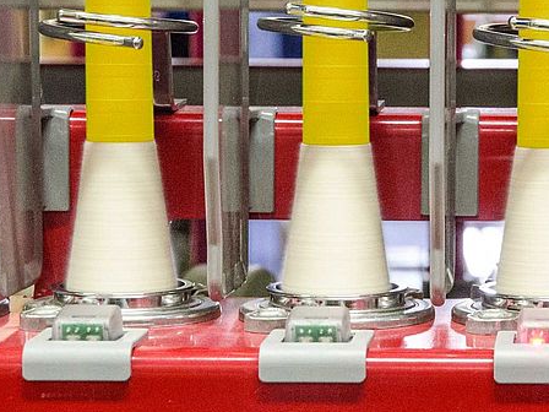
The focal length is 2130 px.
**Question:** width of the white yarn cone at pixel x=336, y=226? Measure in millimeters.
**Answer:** 30

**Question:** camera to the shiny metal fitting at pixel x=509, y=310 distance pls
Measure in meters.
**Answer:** 0.696

